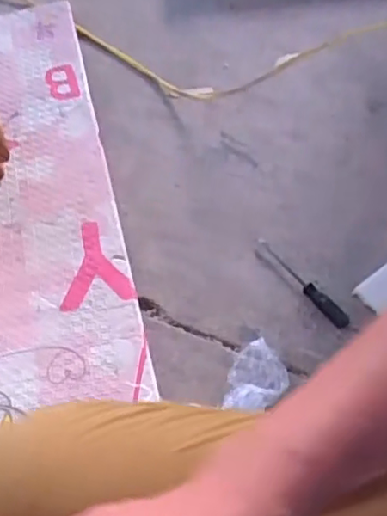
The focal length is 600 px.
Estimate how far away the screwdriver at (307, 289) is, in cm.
83.7
